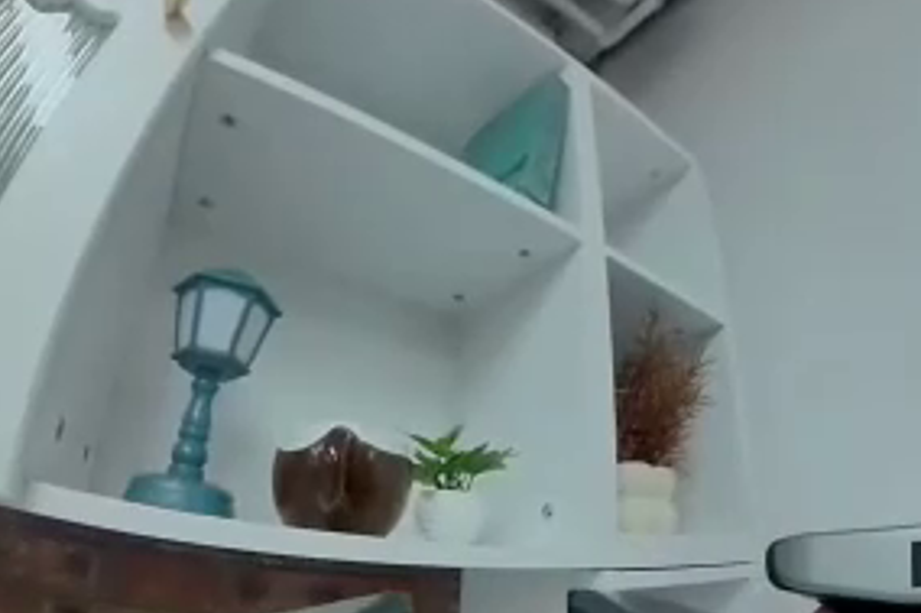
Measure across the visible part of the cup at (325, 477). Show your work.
Actual size ≈ 9.4 cm
Edges: (272, 471), (411, 488)
Size in pixels = sqrt((411 - 272)^2 + (488 - 471)^2) = 140 px
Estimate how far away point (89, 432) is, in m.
0.330
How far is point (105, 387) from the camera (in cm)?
36.3
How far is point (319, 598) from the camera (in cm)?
53.4
